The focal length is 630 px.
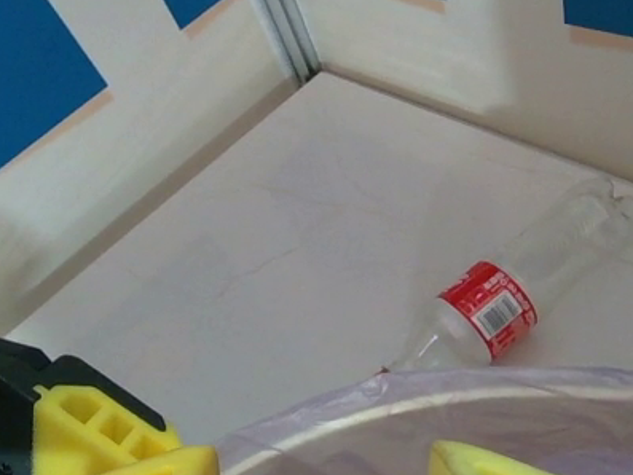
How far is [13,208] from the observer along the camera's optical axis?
69.7 centimetres

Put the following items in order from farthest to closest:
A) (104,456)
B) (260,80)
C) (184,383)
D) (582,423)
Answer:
(260,80) > (184,383) > (104,456) > (582,423)

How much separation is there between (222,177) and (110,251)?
0.510 ft

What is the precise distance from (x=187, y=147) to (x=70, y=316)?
26.2 centimetres

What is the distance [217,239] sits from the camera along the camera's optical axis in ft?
2.216

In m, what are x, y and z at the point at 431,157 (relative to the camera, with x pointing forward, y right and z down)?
(0.647, 0.118, -0.083)

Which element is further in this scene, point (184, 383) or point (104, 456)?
point (184, 383)

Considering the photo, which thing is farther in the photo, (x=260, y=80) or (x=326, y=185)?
(x=260, y=80)

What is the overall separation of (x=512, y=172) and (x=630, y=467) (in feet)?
1.551

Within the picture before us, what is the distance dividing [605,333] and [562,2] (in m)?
0.258

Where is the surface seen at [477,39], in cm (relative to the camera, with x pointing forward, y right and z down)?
(59.0, 15.1, -18.6)

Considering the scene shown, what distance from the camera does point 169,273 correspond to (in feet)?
2.187

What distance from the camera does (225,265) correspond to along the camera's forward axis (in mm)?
644

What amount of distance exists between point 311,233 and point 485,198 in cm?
17.2

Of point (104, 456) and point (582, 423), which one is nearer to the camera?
point (582, 423)

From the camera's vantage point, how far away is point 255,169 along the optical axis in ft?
2.407

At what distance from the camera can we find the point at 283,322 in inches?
22.37

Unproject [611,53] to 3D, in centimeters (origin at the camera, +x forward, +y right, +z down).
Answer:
(48.9, 23.0, -14.3)

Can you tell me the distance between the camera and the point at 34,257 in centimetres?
73.8

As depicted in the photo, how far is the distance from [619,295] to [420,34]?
332 mm

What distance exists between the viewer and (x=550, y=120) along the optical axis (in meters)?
0.589

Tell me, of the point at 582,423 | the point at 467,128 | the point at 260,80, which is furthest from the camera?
the point at 260,80

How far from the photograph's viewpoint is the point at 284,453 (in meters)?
0.154
